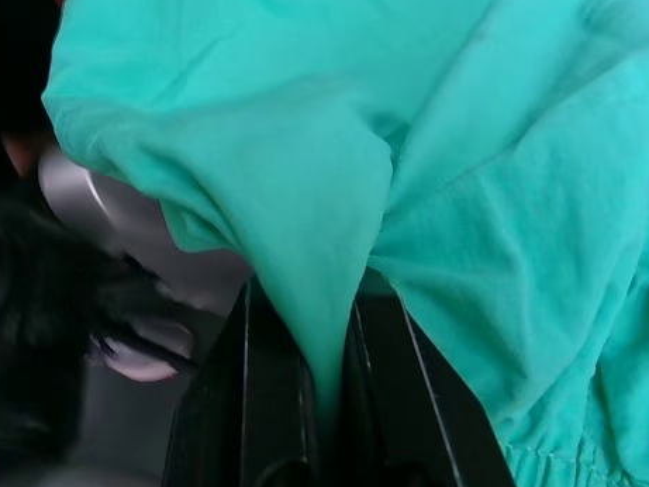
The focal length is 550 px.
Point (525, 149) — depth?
The camera is 103 mm from point (525, 149).

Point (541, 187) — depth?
The camera is 103 mm from point (541, 187).

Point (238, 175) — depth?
The camera is 75 mm from point (238, 175).

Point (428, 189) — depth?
The camera is 102 mm from point (428, 189).

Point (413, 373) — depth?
The camera is 67 mm from point (413, 373).

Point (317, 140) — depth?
The camera is 86 mm from point (317, 140).

